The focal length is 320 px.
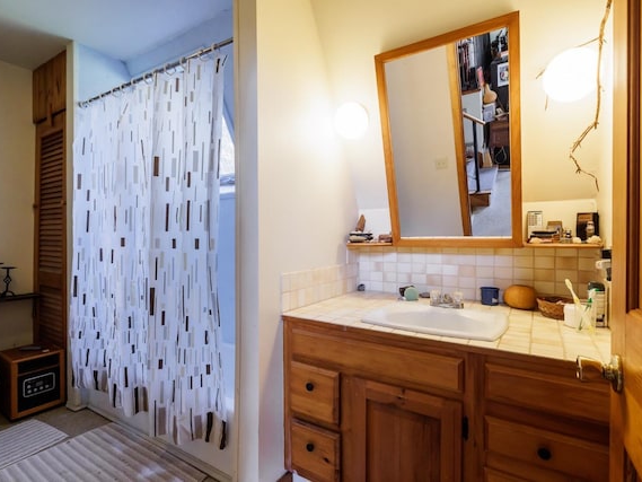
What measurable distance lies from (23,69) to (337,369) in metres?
3.30

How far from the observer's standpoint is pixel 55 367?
2289 mm

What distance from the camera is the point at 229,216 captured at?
2239 millimetres

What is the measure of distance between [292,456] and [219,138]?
1466mm

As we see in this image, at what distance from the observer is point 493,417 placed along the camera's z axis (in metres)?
1.01

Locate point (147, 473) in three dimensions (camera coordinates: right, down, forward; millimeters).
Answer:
(-879, 1180, 1657)

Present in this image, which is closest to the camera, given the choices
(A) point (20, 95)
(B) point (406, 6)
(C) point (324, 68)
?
(B) point (406, 6)

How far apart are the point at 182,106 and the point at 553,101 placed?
169 cm

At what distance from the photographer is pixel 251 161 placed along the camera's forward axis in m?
1.37

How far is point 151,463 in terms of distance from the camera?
1730mm

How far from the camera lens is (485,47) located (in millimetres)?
1368

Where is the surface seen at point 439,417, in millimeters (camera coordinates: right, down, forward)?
(406, 601, 1091)

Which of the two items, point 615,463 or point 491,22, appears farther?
point 491,22

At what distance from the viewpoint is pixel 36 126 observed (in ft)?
8.58

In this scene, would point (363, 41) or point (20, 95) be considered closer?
point (363, 41)

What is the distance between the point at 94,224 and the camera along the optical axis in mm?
2043

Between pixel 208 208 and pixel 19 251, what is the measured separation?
6.91 ft

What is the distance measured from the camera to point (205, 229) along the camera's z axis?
151cm

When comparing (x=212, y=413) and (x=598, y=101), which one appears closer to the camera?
(x=598, y=101)

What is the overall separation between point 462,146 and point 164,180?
1486 millimetres

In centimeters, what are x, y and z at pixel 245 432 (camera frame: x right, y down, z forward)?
(-33, 84, 141)

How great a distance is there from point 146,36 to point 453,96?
2.03 meters

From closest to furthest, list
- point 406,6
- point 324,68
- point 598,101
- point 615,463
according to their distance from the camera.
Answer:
point 615,463
point 598,101
point 406,6
point 324,68
